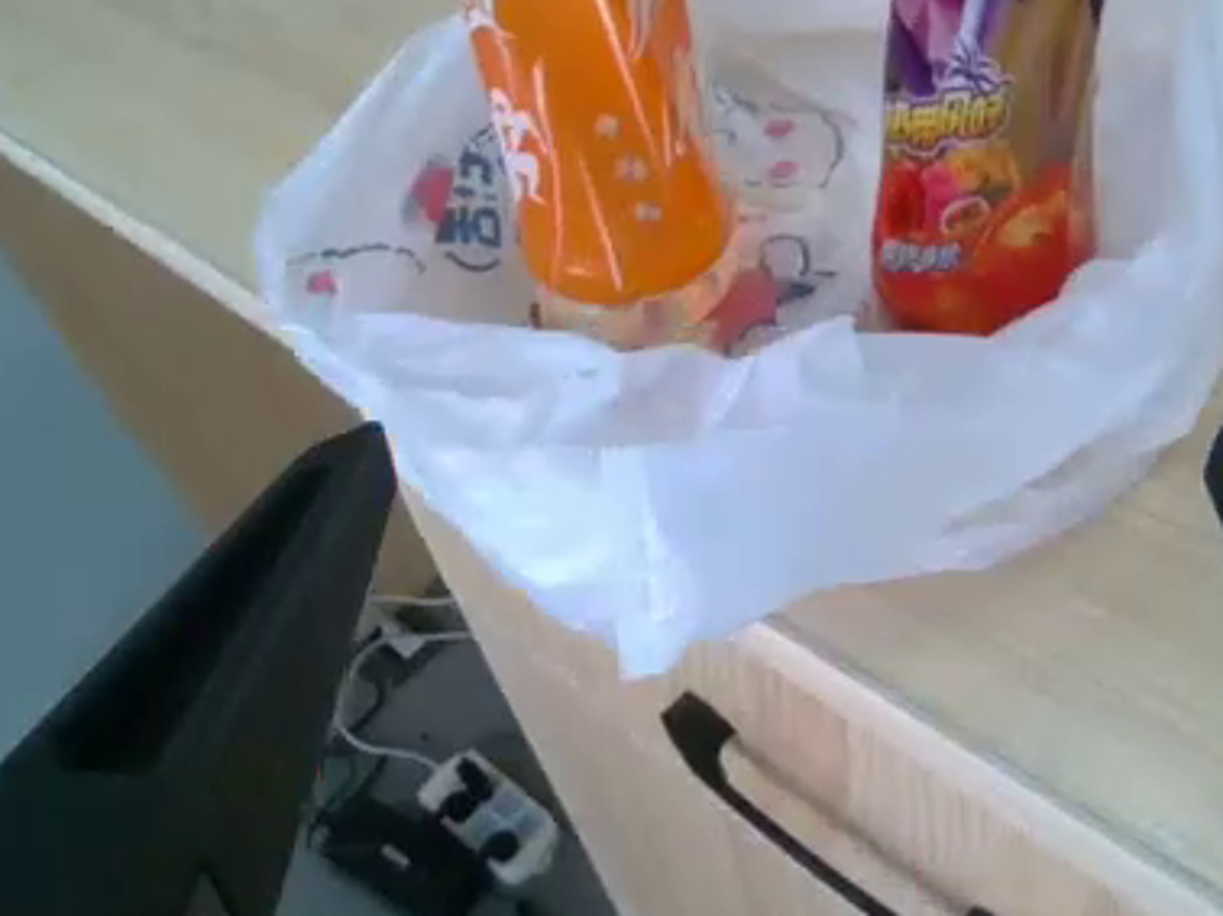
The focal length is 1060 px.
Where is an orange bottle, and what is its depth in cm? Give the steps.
Pixel: (590, 111)
Endpoints: (498, 119), (699, 84)
Apparent size = sqrt((699 - 498)**2 + (119 - 84)**2) = 204 px
Physical size ~ 5.5 cm
Distance = focal length * physical size / apparent size = 1060 * 5.5 / 204 = 28.6 cm
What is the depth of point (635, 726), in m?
0.417
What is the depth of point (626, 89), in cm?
27.3
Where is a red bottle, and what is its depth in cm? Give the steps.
Pixel: (994, 144)
Endpoints: (884, 117), (1084, 127)
Apparent size = sqrt((1084 - 884)**2 + (127 - 117)**2) = 200 px
Physical size ~ 4.9 cm
Distance = focal length * physical size / apparent size = 1060 * 4.9 / 200 = 26.0 cm
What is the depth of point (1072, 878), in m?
0.243
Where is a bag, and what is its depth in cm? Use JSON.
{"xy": [771, 451], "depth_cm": 19.9}
